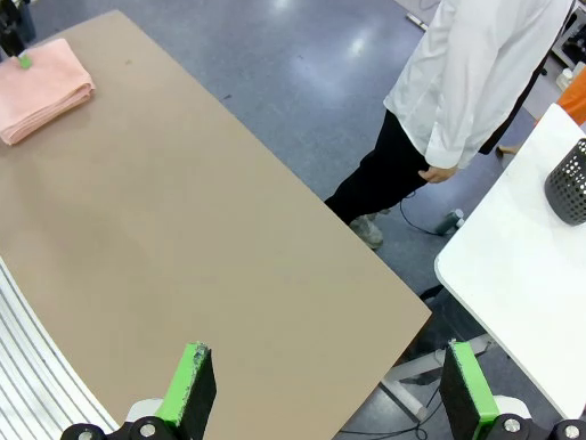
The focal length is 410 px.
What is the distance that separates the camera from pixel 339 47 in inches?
102.40

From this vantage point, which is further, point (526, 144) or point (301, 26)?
point (301, 26)

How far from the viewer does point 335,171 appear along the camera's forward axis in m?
2.074

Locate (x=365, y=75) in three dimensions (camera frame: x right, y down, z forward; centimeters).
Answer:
(45.6, -93.1, 251.3)

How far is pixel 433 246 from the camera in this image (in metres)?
2.025

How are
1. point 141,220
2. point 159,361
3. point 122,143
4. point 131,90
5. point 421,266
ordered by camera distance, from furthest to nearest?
1. point 421,266
2. point 131,90
3. point 122,143
4. point 141,220
5. point 159,361

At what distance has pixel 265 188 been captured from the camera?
33.93 inches

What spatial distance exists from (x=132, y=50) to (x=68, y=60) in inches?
7.04

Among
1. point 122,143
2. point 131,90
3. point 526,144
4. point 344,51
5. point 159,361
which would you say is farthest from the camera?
point 344,51

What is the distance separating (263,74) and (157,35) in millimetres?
712

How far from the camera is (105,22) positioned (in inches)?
39.48

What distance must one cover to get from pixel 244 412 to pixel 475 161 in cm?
230.2

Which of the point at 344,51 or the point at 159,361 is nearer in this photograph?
the point at 159,361

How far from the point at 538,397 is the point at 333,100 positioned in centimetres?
200.9

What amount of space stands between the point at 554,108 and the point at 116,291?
5.581ft

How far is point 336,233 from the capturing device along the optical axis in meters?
0.853

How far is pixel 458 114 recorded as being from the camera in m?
0.821

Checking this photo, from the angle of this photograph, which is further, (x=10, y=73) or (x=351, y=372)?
(x=10, y=73)

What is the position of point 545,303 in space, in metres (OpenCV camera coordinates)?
(0.664, 0.213, 0.925)

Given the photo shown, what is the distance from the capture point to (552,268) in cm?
99.2

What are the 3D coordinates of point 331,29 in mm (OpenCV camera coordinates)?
(256, -1353, 2692)

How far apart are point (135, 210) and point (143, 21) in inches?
81.40

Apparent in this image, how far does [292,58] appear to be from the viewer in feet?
7.925
